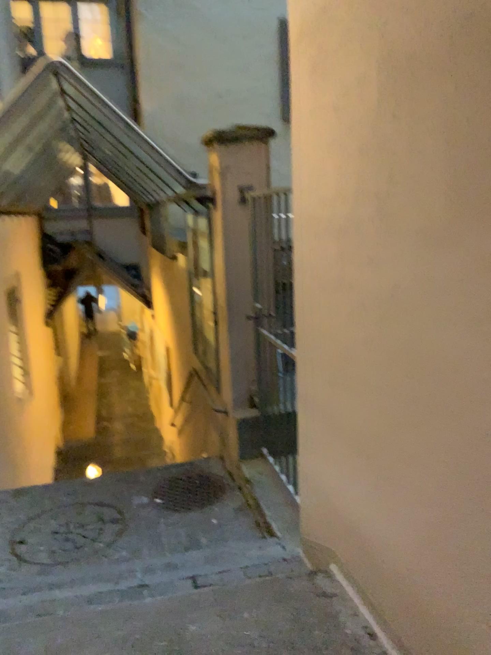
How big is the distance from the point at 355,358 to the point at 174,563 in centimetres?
150

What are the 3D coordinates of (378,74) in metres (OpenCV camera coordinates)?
(0.35, -0.65, 1.44)

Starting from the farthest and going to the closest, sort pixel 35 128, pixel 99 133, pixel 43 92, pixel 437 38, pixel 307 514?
pixel 99 133
pixel 35 128
pixel 43 92
pixel 307 514
pixel 437 38

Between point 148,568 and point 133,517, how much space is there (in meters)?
0.93

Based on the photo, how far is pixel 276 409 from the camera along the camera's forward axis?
3322 mm

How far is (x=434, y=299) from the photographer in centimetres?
124

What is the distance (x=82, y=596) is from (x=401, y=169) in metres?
1.99

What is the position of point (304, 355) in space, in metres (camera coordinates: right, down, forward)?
(0.24, 0.14, 2.22)

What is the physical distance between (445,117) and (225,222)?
2.51 m

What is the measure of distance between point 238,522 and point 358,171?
7.55ft

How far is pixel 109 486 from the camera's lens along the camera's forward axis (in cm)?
384

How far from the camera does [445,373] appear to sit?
1.22m

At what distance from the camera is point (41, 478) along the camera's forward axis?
4000 millimetres

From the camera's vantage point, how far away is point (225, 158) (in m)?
3.52

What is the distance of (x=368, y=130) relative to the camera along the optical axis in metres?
1.52

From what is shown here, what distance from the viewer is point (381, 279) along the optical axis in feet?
5.00

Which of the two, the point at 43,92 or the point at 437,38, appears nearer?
the point at 437,38

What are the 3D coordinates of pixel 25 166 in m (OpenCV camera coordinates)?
(-1.60, -1.13, 3.99)

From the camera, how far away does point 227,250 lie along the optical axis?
3600 millimetres

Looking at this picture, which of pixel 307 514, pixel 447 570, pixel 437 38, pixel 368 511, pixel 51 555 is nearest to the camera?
pixel 437 38

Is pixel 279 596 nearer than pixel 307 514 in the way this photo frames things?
Yes

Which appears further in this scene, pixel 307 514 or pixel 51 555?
pixel 51 555

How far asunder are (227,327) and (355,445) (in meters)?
1.93
